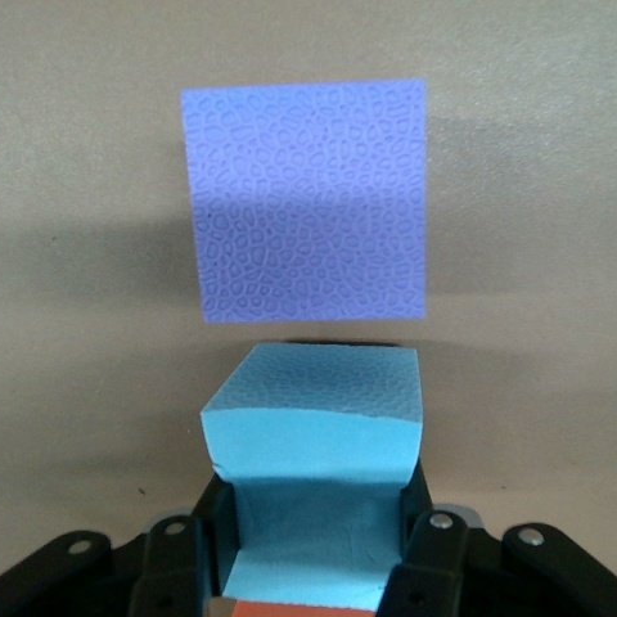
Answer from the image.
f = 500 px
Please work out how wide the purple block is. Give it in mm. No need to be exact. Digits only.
63
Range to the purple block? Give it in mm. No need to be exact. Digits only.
130
